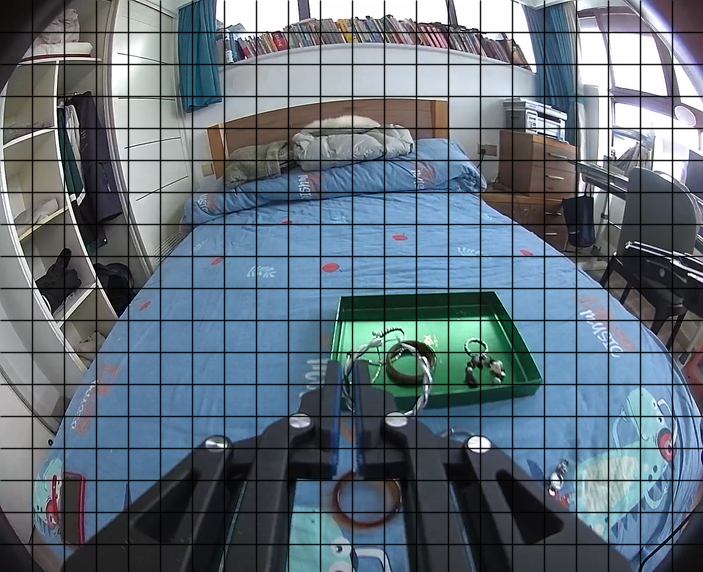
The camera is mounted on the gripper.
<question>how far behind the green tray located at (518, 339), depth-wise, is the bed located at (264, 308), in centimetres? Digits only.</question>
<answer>17.6</answer>
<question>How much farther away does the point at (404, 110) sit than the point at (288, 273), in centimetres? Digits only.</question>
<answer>73.1</answer>
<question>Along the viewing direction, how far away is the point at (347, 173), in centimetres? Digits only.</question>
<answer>117.5</answer>
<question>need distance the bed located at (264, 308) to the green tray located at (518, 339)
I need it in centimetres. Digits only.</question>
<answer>48.3</answer>
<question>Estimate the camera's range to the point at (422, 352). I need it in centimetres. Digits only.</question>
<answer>39.7</answer>
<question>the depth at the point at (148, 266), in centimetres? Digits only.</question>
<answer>115.9</answer>
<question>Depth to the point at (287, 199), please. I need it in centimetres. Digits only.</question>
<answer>126.8</answer>
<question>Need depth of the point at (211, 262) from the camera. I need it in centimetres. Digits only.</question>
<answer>76.8</answer>
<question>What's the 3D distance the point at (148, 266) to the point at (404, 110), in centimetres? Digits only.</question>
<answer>176.9</answer>
